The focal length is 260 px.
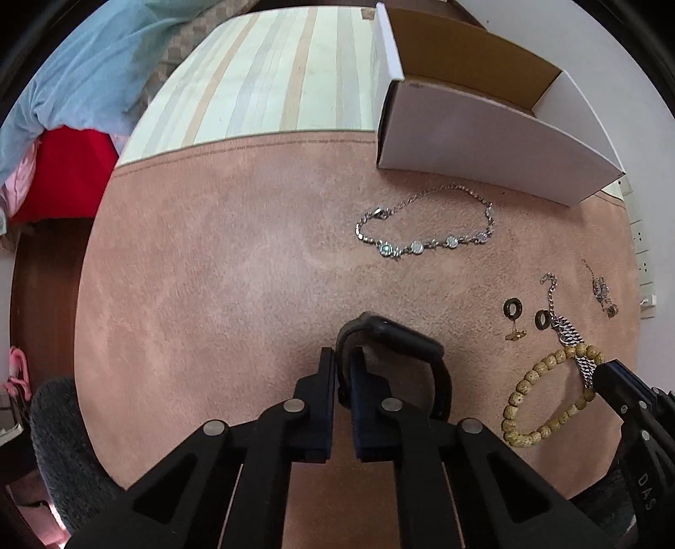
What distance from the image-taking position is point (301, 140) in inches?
5.60

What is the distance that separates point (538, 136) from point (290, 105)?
0.15m

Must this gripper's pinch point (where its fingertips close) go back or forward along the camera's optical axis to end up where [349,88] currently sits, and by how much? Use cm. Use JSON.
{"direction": "forward", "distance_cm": 2.1}

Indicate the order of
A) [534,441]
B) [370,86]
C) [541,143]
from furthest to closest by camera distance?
[370,86] > [534,441] > [541,143]

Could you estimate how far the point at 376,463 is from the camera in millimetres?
115

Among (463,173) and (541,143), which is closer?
(541,143)

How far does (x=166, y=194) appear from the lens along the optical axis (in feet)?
0.45

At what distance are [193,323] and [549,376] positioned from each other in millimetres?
220

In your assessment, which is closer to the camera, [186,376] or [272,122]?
[186,376]

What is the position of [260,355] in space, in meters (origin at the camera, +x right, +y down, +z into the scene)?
(-0.040, 0.035, 0.123)

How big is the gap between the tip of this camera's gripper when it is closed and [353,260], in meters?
0.05

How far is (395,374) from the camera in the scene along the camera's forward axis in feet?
0.40

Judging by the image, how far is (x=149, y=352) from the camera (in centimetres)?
12.2

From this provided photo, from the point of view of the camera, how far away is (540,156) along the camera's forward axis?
88mm

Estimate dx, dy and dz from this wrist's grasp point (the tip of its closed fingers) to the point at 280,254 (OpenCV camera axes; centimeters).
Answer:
(-3.0, -5.1, 0.1)

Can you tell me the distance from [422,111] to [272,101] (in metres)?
0.12

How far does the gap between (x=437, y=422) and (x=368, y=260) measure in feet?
0.28

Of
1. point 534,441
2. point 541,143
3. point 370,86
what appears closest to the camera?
point 541,143

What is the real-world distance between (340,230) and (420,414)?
0.314ft

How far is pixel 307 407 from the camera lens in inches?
3.06

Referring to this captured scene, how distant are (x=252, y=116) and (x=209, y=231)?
90 millimetres

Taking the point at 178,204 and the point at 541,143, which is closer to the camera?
the point at 541,143

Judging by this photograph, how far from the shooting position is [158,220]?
0.441 feet

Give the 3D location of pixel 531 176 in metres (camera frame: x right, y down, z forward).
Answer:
(0.108, -0.062, 0.107)

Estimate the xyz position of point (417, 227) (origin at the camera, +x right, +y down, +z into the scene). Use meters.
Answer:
(0.042, -0.032, 0.134)

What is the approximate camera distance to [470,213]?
135 mm

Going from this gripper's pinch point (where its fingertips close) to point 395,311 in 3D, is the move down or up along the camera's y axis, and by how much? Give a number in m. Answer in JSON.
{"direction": "up", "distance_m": 0.022}
